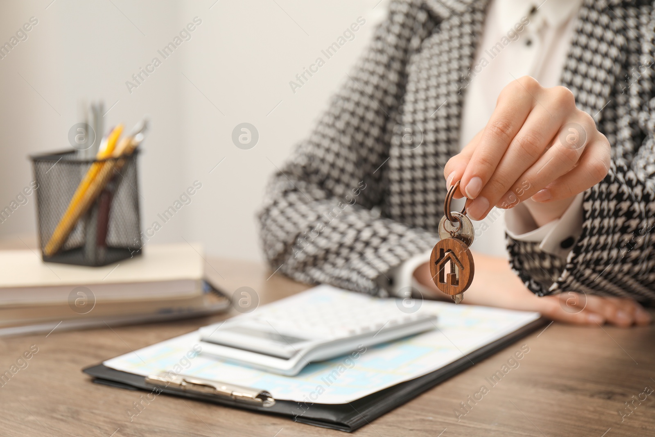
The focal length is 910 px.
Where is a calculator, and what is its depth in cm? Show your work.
Pixel: (312, 328)
Edge pixels: (202, 346), (435, 314)
Size in pixels = √((435 − 202)² + (346 − 314)²) = 235 px
Real size ≈ 19.6 cm
Depth = focal length × real size ÷ size in pixels = 910 × 19.6 ÷ 235 = 75.9 cm
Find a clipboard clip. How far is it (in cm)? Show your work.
Pixel: (211, 388)
Edge pixels: (145, 377), (274, 399)
Size in pixels = √((274 − 145)² + (399 − 377)²) = 131 px
Real size ≈ 9.4 cm
Depth = focal length × real size ÷ size in pixels = 910 × 9.4 ÷ 131 = 65.3 cm
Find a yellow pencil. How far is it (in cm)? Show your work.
Pixel: (81, 194)
Edge pixels: (48, 255), (122, 124)
Size in pixels = √((122 − 48)² + (255 − 124)²) = 150 px
Real size ≈ 15.3 cm
Depth = focal length × real size ÷ size in pixels = 910 × 15.3 ÷ 150 = 92.8 cm
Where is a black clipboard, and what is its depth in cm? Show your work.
Pixel: (325, 413)
Edge pixels: (92, 380), (544, 324)
Size in pixels = √((544 − 92)² + (380 − 324)²) = 455 px
Real size ≈ 32.8 cm
Depth = focal length × real size ÷ size in pixels = 910 × 32.8 ÷ 455 = 65.6 cm
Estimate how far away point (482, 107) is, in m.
1.135
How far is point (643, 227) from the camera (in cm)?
77.8
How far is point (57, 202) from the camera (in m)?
0.939
